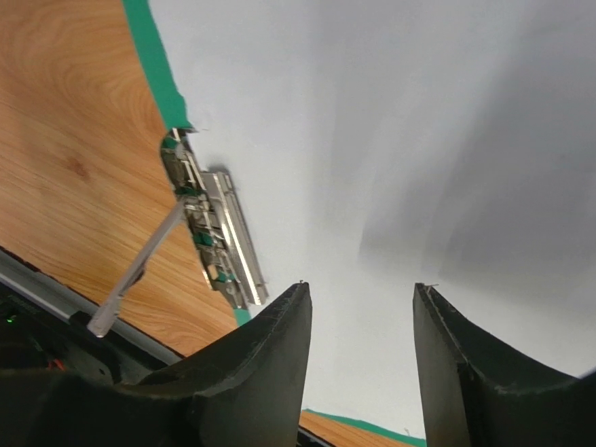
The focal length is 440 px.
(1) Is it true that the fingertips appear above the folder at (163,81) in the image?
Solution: Nope.
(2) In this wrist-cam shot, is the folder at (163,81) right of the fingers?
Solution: nope
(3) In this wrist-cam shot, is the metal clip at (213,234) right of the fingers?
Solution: nope
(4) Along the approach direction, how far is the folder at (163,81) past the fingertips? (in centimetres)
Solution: 8.3 centimetres forward.
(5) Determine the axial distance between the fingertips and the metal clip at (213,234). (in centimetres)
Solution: 5.0 centimetres in the pointing direction.
